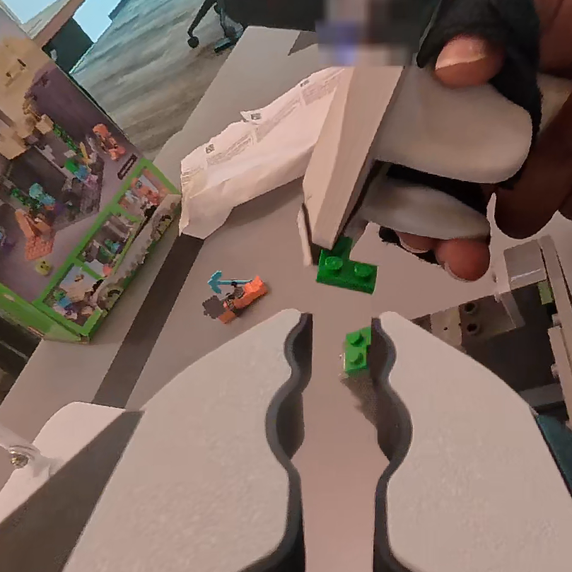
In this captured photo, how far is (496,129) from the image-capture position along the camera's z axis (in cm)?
16.8

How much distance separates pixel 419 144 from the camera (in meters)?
0.166

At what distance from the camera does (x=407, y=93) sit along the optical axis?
0.171m

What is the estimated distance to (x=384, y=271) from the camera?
15.16 inches

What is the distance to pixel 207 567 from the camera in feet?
0.218

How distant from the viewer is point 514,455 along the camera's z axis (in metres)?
0.081

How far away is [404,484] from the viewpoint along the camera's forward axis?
0.077m

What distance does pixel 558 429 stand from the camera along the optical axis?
0.085 meters
